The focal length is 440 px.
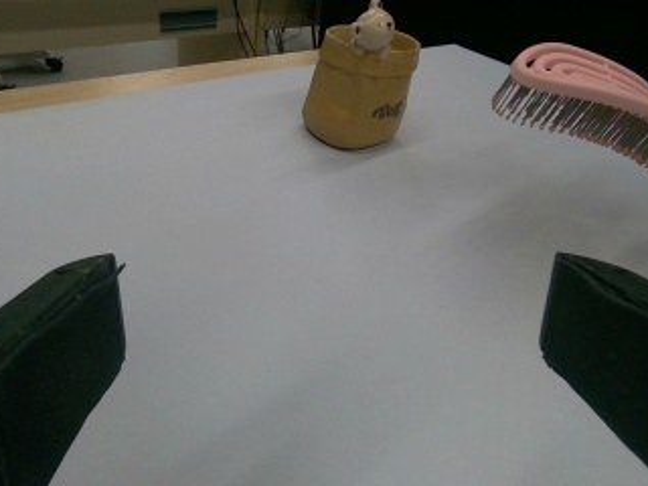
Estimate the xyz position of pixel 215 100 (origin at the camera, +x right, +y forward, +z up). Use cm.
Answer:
(-10.0, 39.5, 13.1)

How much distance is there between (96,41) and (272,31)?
0.680 m

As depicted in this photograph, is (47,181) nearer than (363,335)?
No

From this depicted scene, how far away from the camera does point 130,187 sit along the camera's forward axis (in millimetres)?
271

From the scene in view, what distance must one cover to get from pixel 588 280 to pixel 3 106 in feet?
1.371

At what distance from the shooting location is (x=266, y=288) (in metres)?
0.225

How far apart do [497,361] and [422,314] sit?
4.0 cm

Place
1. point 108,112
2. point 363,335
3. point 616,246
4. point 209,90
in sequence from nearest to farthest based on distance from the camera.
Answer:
point 363,335 → point 616,246 → point 108,112 → point 209,90

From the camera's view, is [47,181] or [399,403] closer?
[399,403]

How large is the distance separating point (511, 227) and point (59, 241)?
0.281 m

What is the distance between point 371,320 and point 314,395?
0.053 m

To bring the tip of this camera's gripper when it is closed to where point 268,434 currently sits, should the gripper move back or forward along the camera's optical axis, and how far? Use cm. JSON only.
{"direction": "forward", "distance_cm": 5.2}

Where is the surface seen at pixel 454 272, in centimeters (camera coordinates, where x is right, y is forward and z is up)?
(7.5, 26.2, -1.7)

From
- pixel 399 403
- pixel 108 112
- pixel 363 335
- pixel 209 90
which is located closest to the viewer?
pixel 399 403

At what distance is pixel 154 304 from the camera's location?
204 millimetres

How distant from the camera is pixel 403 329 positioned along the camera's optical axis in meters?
0.221

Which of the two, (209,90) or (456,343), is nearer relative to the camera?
(456,343)

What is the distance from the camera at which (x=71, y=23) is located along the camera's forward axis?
1209mm

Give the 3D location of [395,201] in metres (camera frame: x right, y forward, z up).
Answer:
(0.049, 0.311, 0.029)

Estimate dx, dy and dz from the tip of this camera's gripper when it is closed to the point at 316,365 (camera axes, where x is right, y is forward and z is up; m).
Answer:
(-0.003, 0.081, -0.047)

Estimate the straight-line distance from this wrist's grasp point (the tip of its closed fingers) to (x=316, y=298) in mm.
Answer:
114

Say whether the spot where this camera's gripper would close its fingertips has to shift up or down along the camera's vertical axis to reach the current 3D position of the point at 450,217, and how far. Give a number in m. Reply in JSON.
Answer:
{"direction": "up", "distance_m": 0.025}

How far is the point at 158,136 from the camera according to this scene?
1.072ft

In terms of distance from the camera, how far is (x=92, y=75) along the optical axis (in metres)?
1.863

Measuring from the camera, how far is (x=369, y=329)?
0.217 metres

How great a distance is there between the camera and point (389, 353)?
0.208m

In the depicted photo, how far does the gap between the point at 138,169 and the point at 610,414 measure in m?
0.284
